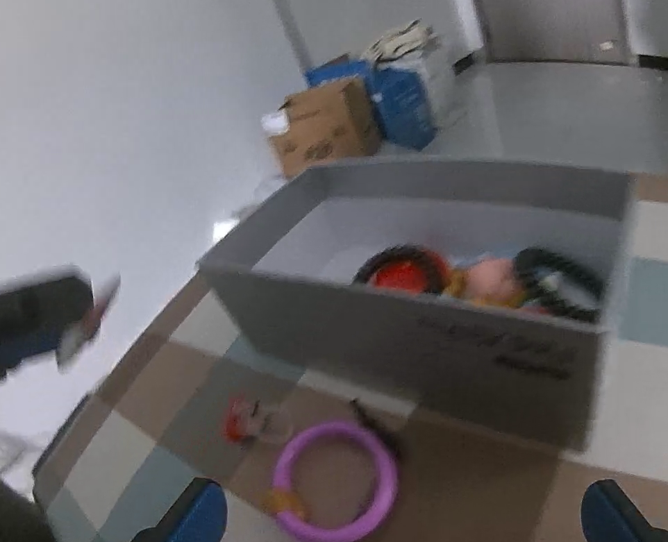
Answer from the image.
Query: In this picture, how far from the camera is the surface at <386, 248>?
Result: 10.2 inches
Query: From this vantage point, how far off is the surface at <568, 229>?
Result: 6.8 inches
Query: From the camera, how far is the surface at <552, 437>?
Result: 4.9 inches
Query: Which is closer: the surface at <635, 69>, the surface at <213, 222>?
Result: The surface at <213, 222>
Query: The surface at <552, 437> is how far from the surface at <635, 69>?
Result: 95.2 inches
Query: Tell me how far into the scene the surface at <481, 123> sits, measured from the camera.
Result: 57.5 inches
Query: What's the camera depth reading for the surface at <230, 137>?
Result: 46.2 inches
Query: From the surface at <568, 229>, how far is the surface at <230, 137>?
Result: 44.8 inches
